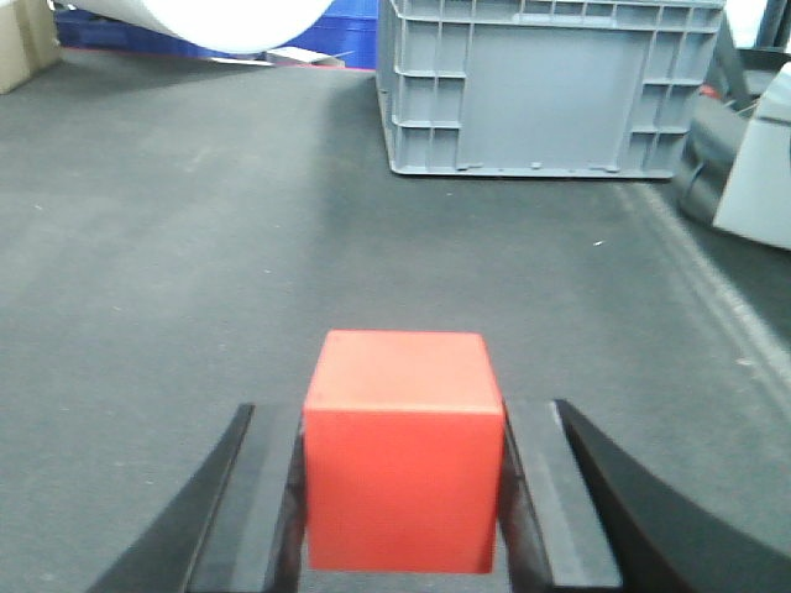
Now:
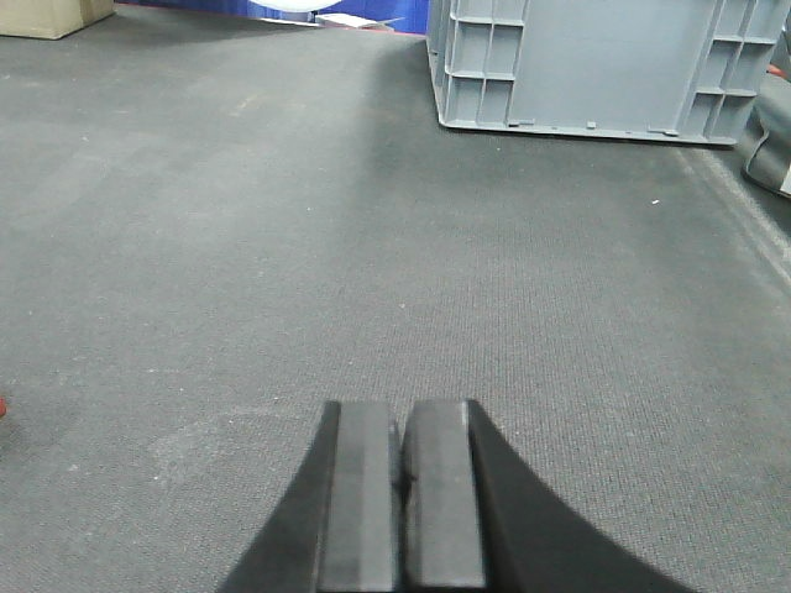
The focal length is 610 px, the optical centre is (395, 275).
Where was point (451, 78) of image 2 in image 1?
[400, 128]
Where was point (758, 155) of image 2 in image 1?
[693, 186]
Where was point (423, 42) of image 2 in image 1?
[373, 79]
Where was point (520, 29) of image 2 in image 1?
[463, 80]
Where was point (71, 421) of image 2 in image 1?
[42, 526]
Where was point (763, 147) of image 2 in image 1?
[698, 178]
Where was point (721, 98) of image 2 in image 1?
[655, 135]
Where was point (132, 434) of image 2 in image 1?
[104, 535]
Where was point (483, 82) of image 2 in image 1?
[431, 130]
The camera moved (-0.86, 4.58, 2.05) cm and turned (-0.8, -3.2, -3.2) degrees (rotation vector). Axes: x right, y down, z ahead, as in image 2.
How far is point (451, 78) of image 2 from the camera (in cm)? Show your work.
In image 1: (400, 128)
Lens distortion: small
With the camera's turn undone = (400, 128) rotated by (0.8, 3.2, 3.2) degrees = (443, 120)
Disparity in y = 120 - 78 = 42 px
Pixels from centre = 120 - 275 = -155 px
Depth = (focal length * move down - pixels from centre * move ahead) / disparity = (610 * 4.58 - (-155) * 2.05) / 42 = (2793.8 - (-317.75)) / 42 = 3111.55 / 42 = 74.1 cm
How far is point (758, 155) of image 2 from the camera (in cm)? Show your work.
In image 1: (693, 186)
Lens distortion: small
With the camera's turn undone = (693, 186) rotated by (0.8, 3.2, 3.2) degrees = (742, 193)
Disparity in y = 193 - 155 = 38 px
Pixels from centre = 193 - 275 = -82 px
Depth = (focal length * move down - pixels from centre * move ahead) / disparity = (610 * 4.58 - (-82) * 2.05) / 38 = (2793.8 - (-168.1)) / 38 = 2961.9 / 38 = 77.9 cm
